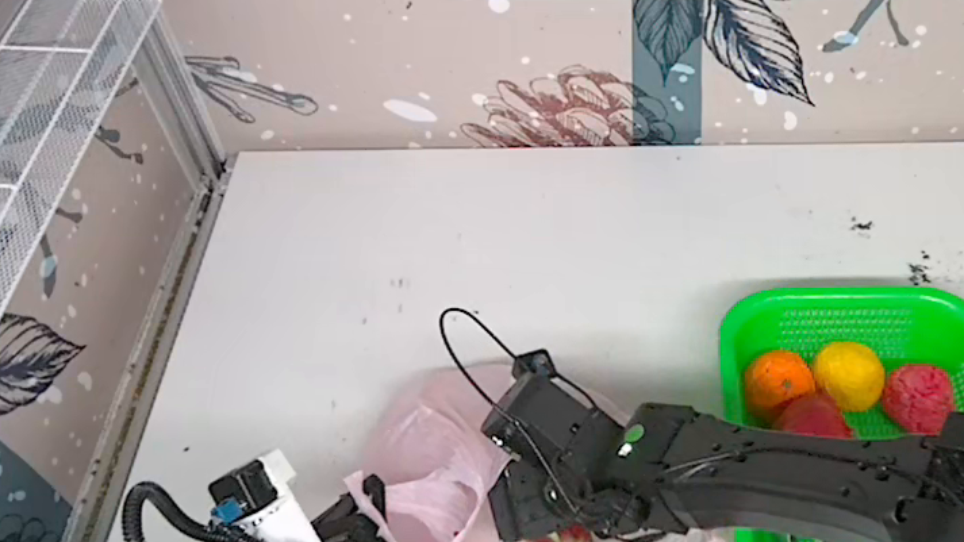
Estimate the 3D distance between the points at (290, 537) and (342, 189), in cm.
63.0
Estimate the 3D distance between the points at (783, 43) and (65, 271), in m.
0.829
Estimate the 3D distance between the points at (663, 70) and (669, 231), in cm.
20.1
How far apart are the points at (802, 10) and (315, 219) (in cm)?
64.2
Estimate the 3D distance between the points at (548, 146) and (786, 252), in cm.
34.7
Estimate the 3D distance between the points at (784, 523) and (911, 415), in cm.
38.8
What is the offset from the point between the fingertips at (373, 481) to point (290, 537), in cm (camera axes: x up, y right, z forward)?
-1.3, -3.1, -10.5
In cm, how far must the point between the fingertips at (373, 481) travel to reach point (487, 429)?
13.2
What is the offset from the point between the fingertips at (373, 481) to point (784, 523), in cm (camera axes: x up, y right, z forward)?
1.9, 30.0, -18.1
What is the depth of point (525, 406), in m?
0.701
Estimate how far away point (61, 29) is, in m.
0.929
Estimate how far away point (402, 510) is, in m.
0.783
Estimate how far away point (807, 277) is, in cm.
113.3
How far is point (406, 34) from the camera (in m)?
1.149
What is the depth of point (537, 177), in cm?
127.7
